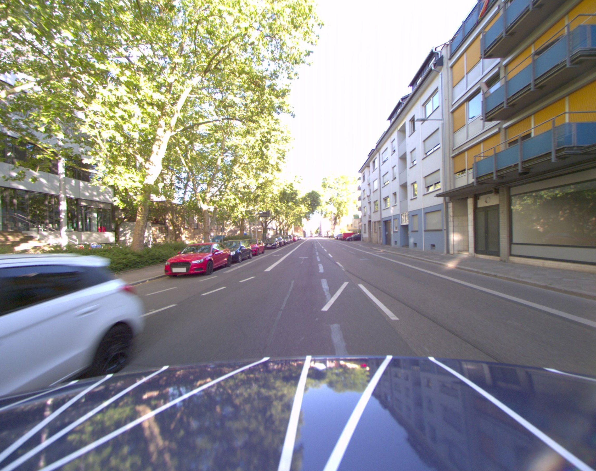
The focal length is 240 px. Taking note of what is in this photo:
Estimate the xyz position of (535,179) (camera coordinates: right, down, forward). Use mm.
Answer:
(9236, -2145, 8766)

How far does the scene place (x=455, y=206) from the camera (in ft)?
46.4

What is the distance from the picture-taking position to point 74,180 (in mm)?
22697

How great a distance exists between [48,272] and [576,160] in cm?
1157

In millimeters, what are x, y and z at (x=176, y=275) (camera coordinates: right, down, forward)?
(-4785, 1605, 9733)

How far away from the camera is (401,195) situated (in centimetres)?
2332

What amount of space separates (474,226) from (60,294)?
15.5m

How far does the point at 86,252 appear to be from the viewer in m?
11.4

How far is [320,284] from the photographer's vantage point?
8.06 m

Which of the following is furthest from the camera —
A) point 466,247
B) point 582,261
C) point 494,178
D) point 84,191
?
point 84,191

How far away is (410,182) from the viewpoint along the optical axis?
2061 centimetres

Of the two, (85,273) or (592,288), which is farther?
(592,288)

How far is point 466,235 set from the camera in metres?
14.1

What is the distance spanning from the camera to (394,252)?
63.9ft

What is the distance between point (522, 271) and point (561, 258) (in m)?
1.20

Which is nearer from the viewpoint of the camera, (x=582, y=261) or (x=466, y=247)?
(x=582, y=261)

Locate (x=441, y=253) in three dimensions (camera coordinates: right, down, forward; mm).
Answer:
(9779, 1261, 15655)

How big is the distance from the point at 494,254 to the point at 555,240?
2.29 m

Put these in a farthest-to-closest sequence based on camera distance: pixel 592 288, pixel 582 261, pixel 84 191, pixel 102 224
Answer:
pixel 102 224
pixel 84 191
pixel 582 261
pixel 592 288

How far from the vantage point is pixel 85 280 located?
2.85 metres

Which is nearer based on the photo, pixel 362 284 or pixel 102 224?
pixel 362 284

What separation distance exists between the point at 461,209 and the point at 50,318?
17.2 m

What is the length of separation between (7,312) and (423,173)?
20752 mm
